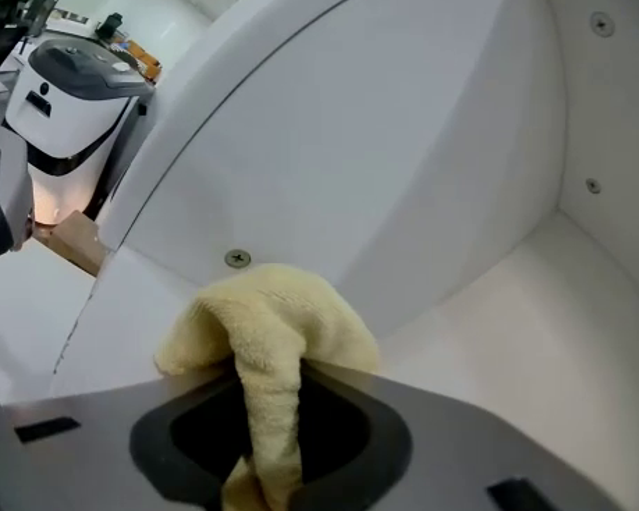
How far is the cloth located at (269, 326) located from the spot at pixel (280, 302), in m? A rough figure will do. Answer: The direct distance between the cloth located at (269, 326) and the spot at pixel (280, 302) works out to 0.01 meters.
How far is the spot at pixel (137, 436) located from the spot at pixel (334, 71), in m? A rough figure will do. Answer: The direct distance between the spot at pixel (137, 436) and the spot at pixel (334, 71) works out to 0.13 meters.
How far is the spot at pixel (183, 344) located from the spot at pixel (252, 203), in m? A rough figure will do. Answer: The direct distance between the spot at pixel (183, 344) and the spot at pixel (252, 203) works out to 0.08 meters.
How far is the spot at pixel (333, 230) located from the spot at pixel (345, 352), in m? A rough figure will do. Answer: The direct distance between the spot at pixel (333, 230) and the spot at pixel (345, 352) works out to 0.06 meters.
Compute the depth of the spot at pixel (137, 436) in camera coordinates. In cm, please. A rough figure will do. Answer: The depth of the spot at pixel (137, 436) is 3 centimeters.
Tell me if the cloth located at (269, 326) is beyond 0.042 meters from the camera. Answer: yes
